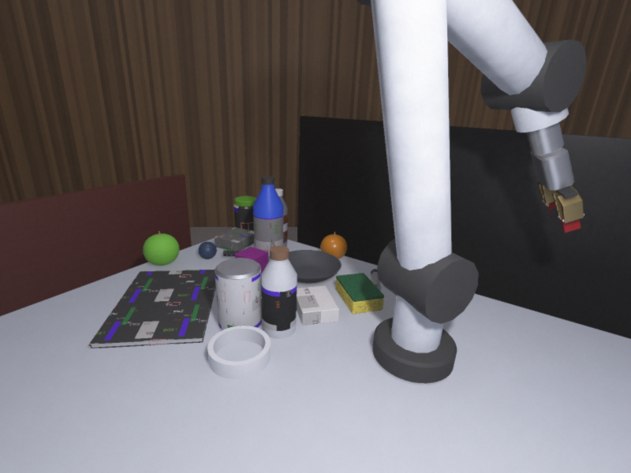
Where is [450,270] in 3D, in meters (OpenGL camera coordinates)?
(0.170, -0.042, -0.446)

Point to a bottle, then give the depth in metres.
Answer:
(279, 295), 0.553 metres

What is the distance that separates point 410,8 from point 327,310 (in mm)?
453

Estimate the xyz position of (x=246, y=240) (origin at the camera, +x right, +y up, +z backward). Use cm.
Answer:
(-17.9, -1.1, -92.2)

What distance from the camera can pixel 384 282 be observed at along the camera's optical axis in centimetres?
52.3

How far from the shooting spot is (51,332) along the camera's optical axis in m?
0.575

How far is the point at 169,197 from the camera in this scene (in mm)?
1153

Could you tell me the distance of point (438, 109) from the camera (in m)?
0.370

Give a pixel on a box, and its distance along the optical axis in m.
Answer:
(235, 239), 0.907 m

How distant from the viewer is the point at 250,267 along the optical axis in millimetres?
576

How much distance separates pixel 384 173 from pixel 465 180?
0.777 feet

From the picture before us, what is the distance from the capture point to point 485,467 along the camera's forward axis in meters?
0.389

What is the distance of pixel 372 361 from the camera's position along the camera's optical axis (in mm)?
540

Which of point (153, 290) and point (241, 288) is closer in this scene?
point (241, 288)

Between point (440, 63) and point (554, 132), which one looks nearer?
point (440, 63)

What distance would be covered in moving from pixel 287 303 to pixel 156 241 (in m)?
0.385

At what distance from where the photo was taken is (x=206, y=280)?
73.8 cm

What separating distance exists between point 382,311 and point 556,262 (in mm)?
549

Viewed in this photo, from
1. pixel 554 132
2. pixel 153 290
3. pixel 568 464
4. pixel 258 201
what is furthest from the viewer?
pixel 258 201

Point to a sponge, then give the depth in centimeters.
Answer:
(359, 293), 66.5 centimeters
